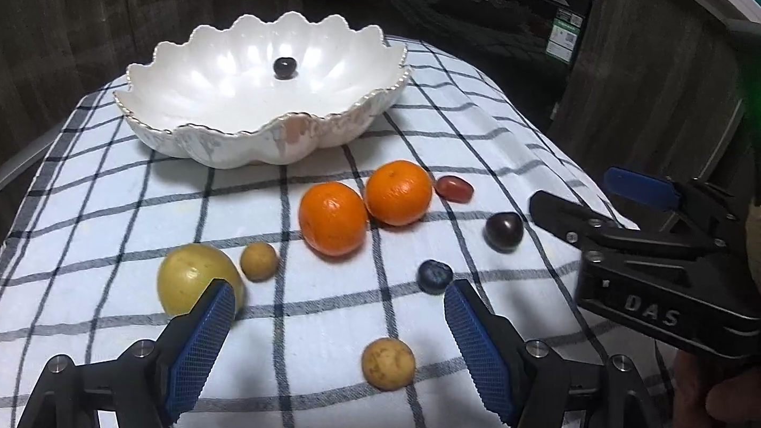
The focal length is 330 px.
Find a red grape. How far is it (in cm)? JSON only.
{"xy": [453, 188], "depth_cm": 23.8}
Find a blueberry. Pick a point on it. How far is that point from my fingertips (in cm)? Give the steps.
Where the fingertips would meet: pixel (339, 281), depth: about 13.1 cm
Blueberry: pixel (435, 276), depth: about 18.2 cm
Forward = object depth - fingertip depth = 18.2 - 13.1 = 5.1 cm
Right of the fingertips: about 5.6 cm
Down from the fingertips: about 1.2 cm
Straight-line distance = sqrt(forward^2 + right^2 + down^2) = sqrt(5.1^2 + 5.6^2 + 1.2^2) = 7.7 cm
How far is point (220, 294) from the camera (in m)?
0.10
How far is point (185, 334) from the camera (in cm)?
7.8
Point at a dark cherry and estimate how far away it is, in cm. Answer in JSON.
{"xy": [502, 231], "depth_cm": 20.1}
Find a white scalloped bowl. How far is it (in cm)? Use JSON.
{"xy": [194, 84], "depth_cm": 34.4}
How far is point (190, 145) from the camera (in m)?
0.20
